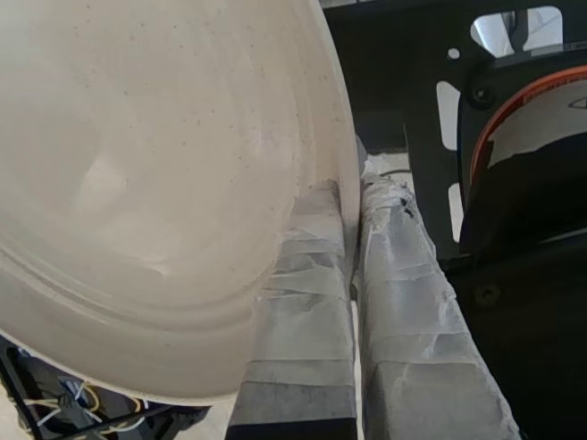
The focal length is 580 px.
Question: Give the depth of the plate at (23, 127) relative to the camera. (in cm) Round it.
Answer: It's roughly 21 cm from the lens.

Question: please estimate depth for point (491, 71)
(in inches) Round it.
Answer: That's 9 in.

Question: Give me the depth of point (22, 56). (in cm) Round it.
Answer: About 20 cm.

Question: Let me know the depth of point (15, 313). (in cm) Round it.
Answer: Somewhere near 22 cm.

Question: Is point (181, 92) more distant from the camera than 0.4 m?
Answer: No.

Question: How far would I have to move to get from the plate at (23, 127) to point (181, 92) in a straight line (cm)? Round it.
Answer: Roughly 7 cm in a straight line.

